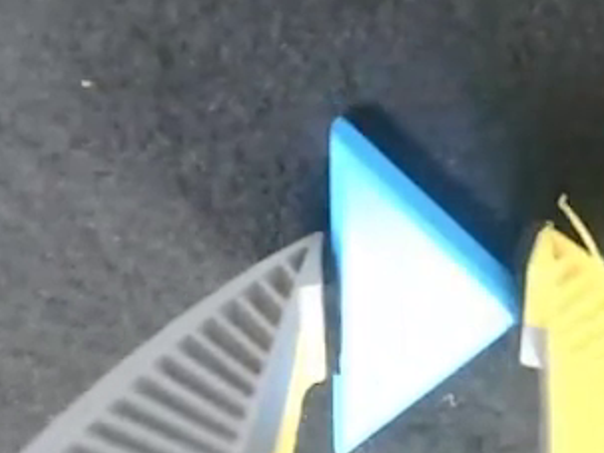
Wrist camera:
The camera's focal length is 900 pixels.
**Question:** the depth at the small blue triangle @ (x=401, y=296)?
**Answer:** Approx. 11.2 centimetres.

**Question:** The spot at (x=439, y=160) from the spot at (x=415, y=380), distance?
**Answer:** Approx. 2.9 centimetres.

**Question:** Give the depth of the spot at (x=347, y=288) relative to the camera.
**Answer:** Approx. 11.2 centimetres.

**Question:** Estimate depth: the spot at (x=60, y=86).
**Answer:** Approx. 10.5 centimetres.

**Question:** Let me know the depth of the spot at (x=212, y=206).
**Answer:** Approx. 11.1 centimetres.

